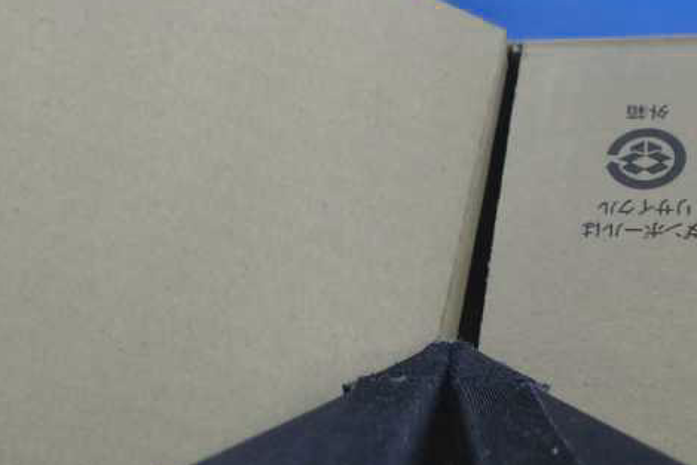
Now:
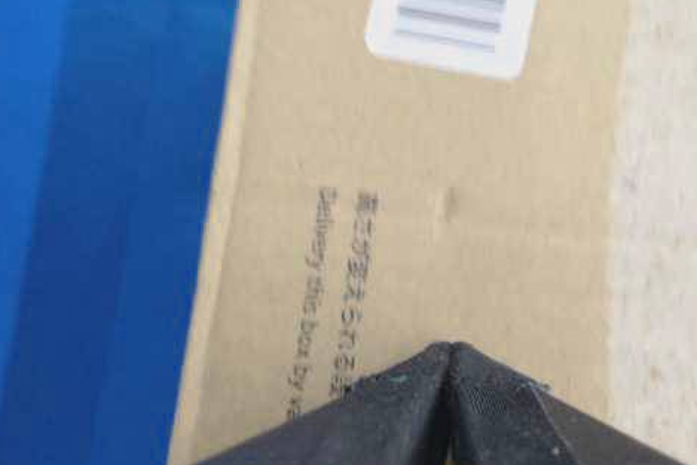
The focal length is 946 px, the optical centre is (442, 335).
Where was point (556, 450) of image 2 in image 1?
on the gripper
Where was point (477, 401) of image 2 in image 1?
on the gripper
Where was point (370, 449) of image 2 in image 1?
on the gripper
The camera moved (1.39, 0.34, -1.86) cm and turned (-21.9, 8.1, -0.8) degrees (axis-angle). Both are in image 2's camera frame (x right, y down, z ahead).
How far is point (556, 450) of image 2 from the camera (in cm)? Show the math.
Match in image 1: it moves with the camera, so can't triangulate
Depth by eye ≈ 9.2 cm
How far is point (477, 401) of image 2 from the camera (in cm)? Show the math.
Match in image 1: it moves with the camera, so can't triangulate
Depth by eye ≈ 11.7 cm
